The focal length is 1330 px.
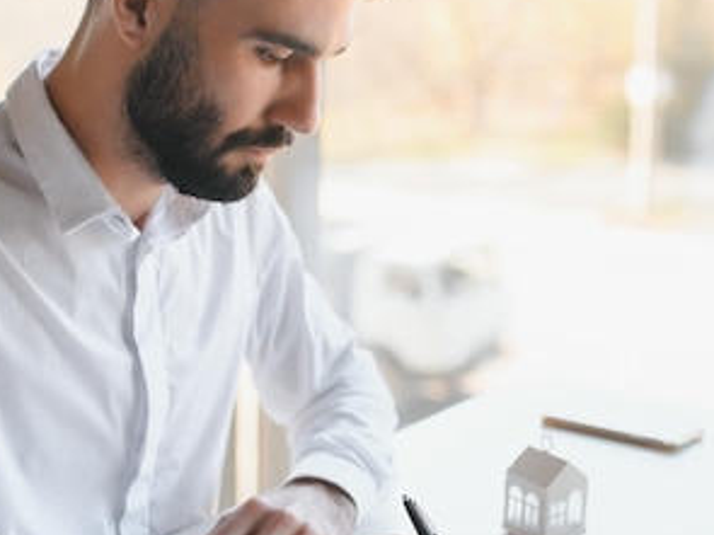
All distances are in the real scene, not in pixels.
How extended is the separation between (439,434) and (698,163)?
72 centimetres

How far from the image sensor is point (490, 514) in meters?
1.46

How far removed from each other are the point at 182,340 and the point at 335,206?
2.95ft

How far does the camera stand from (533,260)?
2.35m

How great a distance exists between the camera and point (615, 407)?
1859mm

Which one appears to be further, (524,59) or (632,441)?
(524,59)

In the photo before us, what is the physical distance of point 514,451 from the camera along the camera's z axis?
1.68m

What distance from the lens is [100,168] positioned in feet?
4.61

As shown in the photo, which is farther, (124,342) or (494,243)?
(494,243)

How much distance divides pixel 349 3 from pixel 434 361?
1171 mm

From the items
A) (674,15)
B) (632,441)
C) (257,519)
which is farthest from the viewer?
(674,15)

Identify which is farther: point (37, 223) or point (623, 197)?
point (623, 197)

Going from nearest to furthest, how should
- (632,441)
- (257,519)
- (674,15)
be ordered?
(257,519), (632,441), (674,15)

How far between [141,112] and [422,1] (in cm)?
107

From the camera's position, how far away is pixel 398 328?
8.05 ft

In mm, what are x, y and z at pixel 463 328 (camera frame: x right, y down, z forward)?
(194, 110, 2427)

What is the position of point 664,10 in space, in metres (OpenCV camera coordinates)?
(0.49, -0.41, 2.13)

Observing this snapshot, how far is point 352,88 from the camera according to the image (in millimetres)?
2404

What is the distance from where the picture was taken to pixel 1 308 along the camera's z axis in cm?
131

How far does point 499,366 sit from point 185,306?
3.28ft

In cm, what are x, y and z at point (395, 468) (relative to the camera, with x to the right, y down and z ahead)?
(5, 24, 160)

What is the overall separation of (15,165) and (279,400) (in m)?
0.53

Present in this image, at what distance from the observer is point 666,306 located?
2.22m
